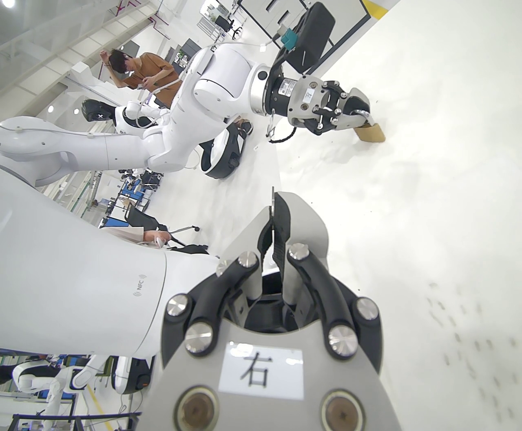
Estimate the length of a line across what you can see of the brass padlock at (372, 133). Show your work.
True size ≈ 3.7 cm
Edge pixels: (358, 136), (382, 132)
Apparent size = √((382 - 358)² + (136 - 132)²) = 24 px
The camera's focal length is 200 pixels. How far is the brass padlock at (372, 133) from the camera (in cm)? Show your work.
Distance from the camera = focal length × true size / apparent size = 200 × 3.7 / 24 = 30.8 cm
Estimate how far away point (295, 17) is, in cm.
168.9
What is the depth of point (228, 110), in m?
0.338
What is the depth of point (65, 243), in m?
0.301
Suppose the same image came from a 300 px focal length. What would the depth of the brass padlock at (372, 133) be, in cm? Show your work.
Distance from the camera = focal length × true size / apparent size = 300 × 3.7 / 24 = 46.2 cm
